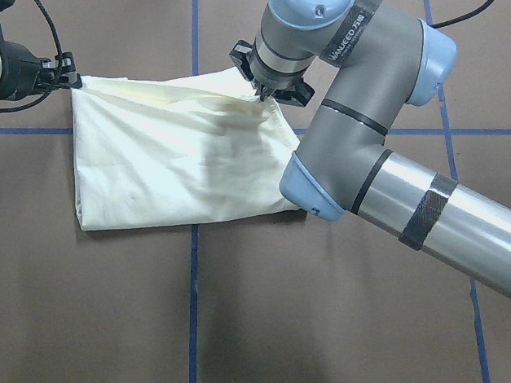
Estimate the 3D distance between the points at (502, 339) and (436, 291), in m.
0.105
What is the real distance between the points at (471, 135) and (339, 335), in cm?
38.6
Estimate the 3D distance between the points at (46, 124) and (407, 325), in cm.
61.8
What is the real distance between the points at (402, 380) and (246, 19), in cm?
62.3
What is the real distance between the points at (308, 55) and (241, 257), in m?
0.317
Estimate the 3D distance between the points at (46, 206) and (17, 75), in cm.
22.2
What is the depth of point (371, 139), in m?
0.573
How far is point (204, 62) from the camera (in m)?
0.940
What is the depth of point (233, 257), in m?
0.826
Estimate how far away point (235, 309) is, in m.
0.801
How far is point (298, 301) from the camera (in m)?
0.805
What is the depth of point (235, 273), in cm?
82.2
